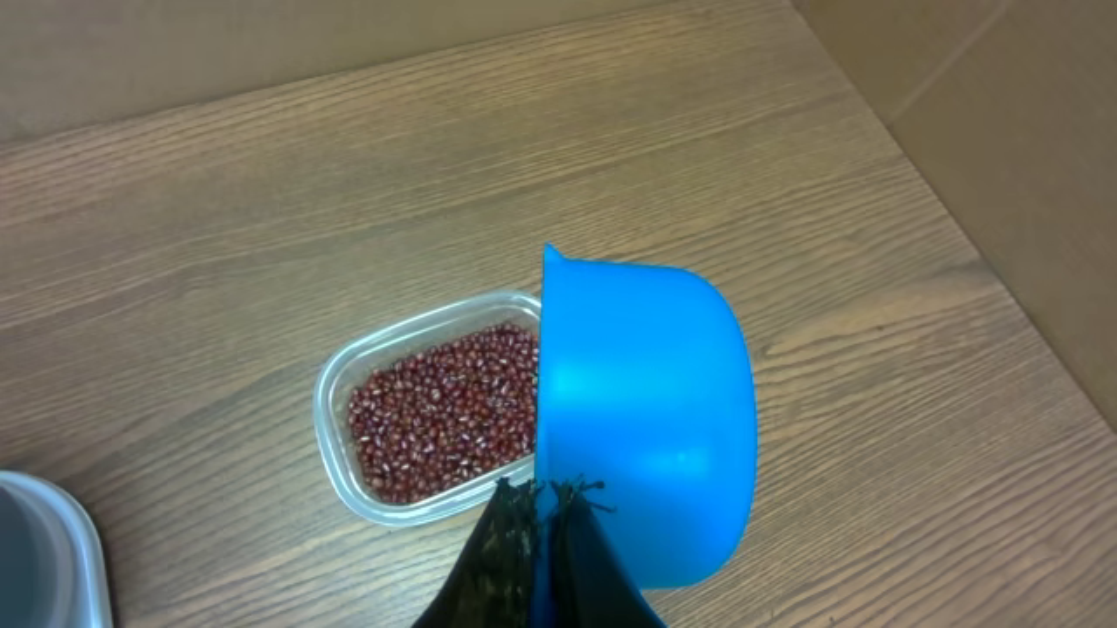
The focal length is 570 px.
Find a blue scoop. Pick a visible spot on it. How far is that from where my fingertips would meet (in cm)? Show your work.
Where the fingertips would meet: at (552, 519), depth ≈ 9.5 cm
Blue scoop: at (646, 374), depth ≈ 9.7 cm
Forward = object depth − fingertip depth = 9.7 − 9.5 = 0.2 cm
Right of the fingertips ≈ 1.6 cm
Down from the fingertips ≈ -2.4 cm
Total distance = √(forward² + right² + down²) = √(0.2² + 1.6² + (-2.4)²) = 2.9 cm
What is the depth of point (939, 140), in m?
0.526
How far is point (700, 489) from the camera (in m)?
0.093
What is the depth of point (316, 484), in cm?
37.8
